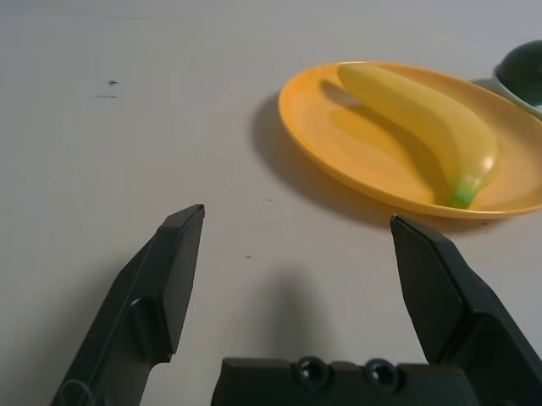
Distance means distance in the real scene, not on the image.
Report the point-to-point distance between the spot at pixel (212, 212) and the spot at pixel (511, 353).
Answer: 13.1 cm
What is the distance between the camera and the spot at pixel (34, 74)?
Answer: 25.7 cm
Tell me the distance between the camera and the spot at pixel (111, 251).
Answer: 15.1 cm
